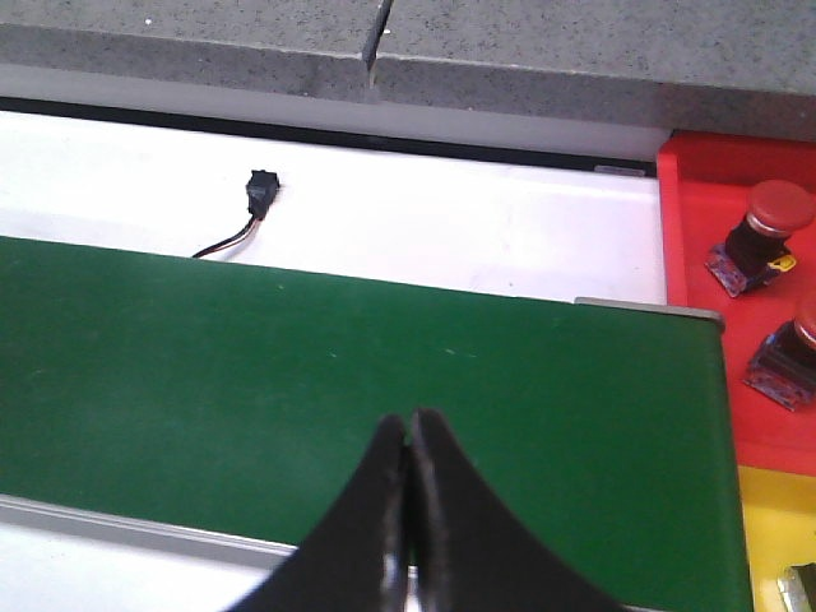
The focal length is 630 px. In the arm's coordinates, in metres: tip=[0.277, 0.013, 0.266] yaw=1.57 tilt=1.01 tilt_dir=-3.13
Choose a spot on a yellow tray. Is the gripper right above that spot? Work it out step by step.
Yellow tray: pixel (778, 500)
Where the gripper would land: below the image
Error right in the image ≈ 0.189 m
Error up in the image ≈ 0.070 m
Image right, in the arm's axes = (cos(yaw), sin(yaw)) = (cos(1.57), sin(1.57)) = (0.001, 1.000)
Image up, in the arm's axes = (-sin(yaw), cos(yaw)) = (-1.000, 0.001)
Move = error right × image right + error up × image up = 0.189 × (0.001, 1.000) + 0.070 × (-1.000, 0.001) = (-0.070, 0.189) m
New position = tip + move = (0.277, 0.013) + (-0.070, 0.189) = (0.207, 0.202) m
Distance to move = √((-0.070)² + 0.189²) = 0.202 m
Lined up (within 0.02 m)? 0.202 ≥ 0.02, so no
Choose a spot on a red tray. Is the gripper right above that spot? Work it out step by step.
Red tray: pixel (706, 171)
Where the gripper would land: below the image
Error right in the image ≈ 0.214 m
Error up in the image ≈ 0.308 m
Image right, in the arm's axes = (cos(yaw), sin(yaw)) = (cos(1.57), sin(1.57)) = (0.001, 1.000)
Image up, in the arm's axes = (-sin(yaw), cos(yaw)) = (-1.000, 0.001)
Move = error right × image right + error up × image up = 0.214 × (0.001, 1.000) + 0.308 × (-1.000, 0.001) = (-0.308, 0.214) m
New position = tip + move = (0.277, 0.013) + (-0.308, 0.214) = (-0.031, 0.227) m
Distance to move = √((-0.308)² + 0.214²) = 0.375 m
Lined up (within 0.02 m)? 0.375 ≥ 0.02, so no
